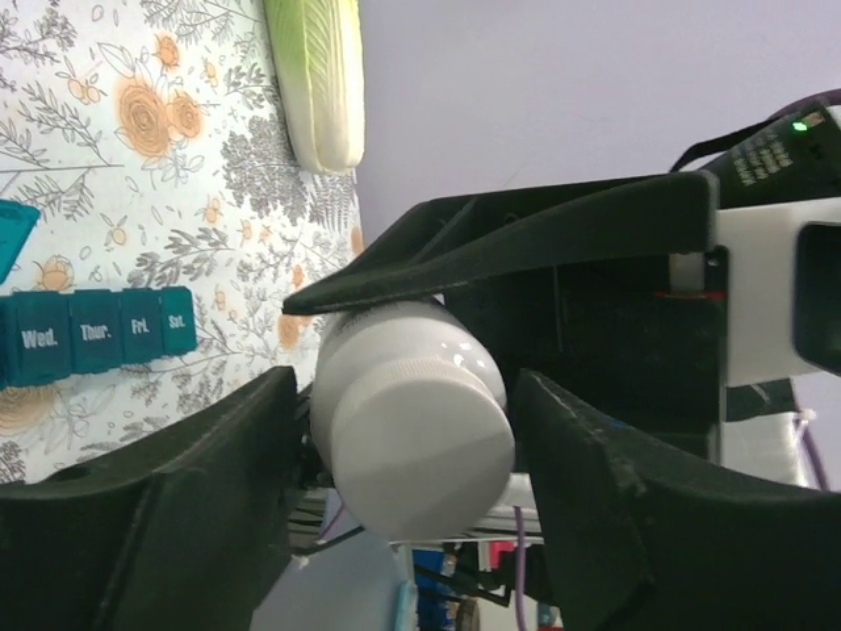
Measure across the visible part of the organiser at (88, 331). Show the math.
Actual span ~ 4.0 cm
Edges: (96, 289), (99, 372)
Span in the image = sqrt((99 - 96)**2 + (372 - 289)**2) = 83 px
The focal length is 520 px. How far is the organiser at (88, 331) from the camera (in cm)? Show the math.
Depth = focal length * actual span / span in the image = 520 * 4.0 / 83 = 25.1 cm
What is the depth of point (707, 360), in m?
0.157
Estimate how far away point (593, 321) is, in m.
0.174
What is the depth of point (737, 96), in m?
0.582
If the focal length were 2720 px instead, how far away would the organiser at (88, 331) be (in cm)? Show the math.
Depth = focal length * actual span / span in the image = 2720 * 4.0 / 83 = 131.1 cm
